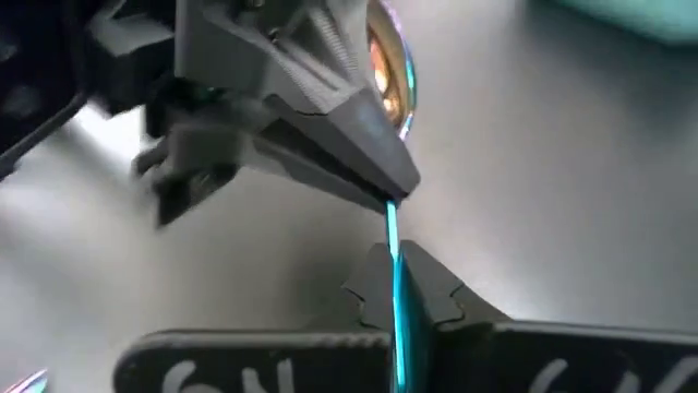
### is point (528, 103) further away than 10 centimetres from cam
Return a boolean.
True

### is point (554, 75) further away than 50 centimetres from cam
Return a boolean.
False

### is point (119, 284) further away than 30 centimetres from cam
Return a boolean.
False

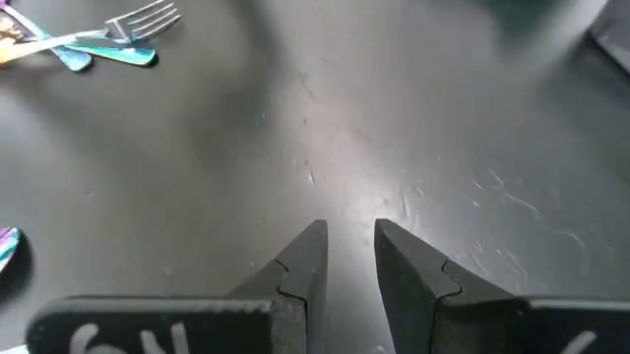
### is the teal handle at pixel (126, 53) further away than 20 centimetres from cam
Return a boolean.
True

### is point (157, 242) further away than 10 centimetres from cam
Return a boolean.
True

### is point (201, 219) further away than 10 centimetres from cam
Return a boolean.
True

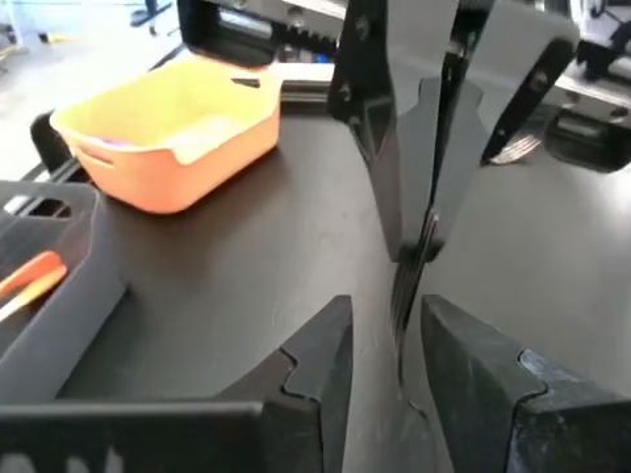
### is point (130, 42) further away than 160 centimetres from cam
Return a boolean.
True

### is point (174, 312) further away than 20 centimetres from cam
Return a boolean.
True

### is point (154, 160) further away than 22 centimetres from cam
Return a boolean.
True

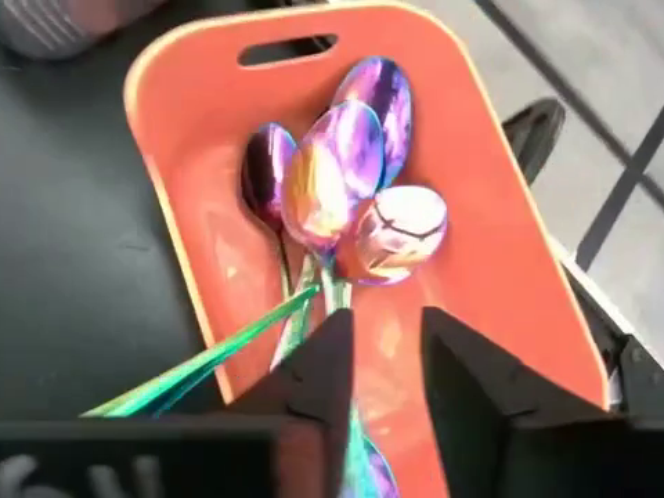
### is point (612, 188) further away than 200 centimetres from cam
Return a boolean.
False

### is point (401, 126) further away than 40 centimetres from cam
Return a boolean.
False

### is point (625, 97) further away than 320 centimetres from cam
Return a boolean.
False

